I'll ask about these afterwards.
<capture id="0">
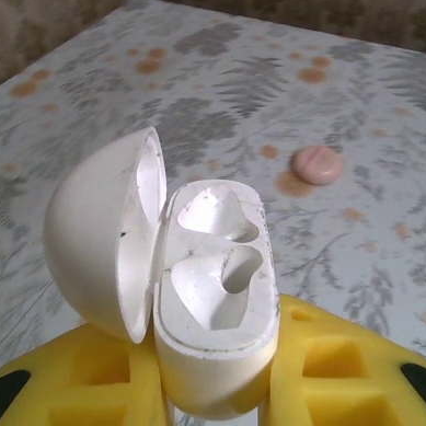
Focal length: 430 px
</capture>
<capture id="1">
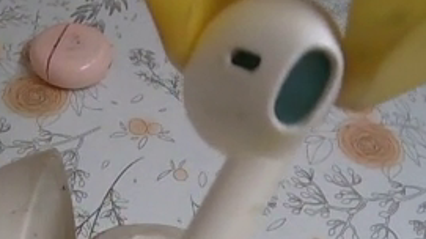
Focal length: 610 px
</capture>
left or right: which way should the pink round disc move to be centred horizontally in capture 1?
right
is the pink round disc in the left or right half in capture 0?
right
